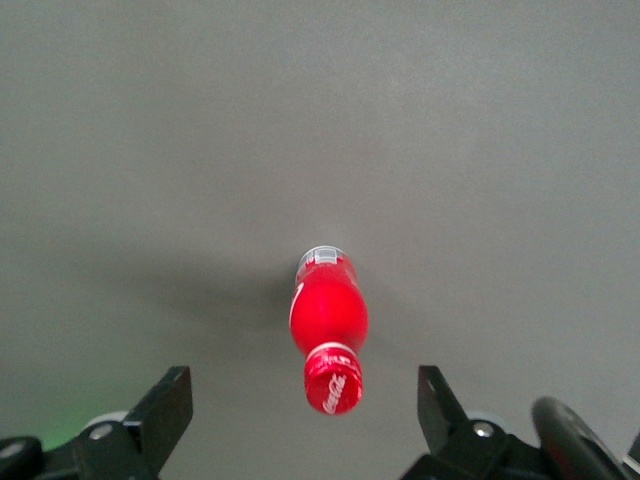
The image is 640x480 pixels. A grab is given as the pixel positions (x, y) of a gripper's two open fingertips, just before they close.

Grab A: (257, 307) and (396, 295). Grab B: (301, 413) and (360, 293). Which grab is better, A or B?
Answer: B

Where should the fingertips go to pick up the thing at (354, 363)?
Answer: [[282, 360], [377, 349]]

